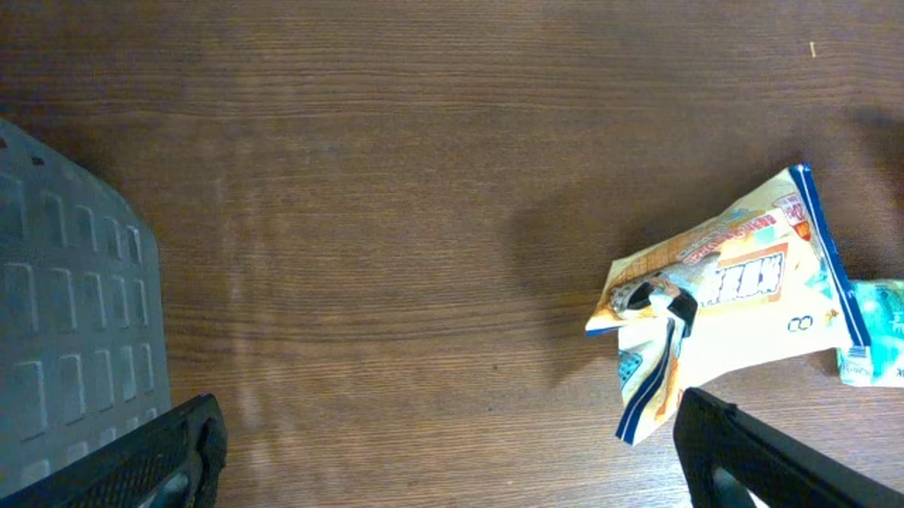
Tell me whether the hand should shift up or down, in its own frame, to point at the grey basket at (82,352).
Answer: Shift down.
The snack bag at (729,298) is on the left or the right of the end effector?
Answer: Pretty sure it's right.
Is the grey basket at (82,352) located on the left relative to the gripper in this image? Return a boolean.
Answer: True
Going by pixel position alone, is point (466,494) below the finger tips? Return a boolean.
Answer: True.
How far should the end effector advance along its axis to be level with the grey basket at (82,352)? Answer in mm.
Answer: The grey basket at (82,352) is 101mm ahead.
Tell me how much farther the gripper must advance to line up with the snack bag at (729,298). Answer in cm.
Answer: 18.4cm more.
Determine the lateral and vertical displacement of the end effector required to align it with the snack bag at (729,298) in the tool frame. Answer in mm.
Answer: Move the gripper 180mm right and 84mm down.
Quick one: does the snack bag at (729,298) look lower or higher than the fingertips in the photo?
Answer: The snack bag at (729,298) is higher in the photo.
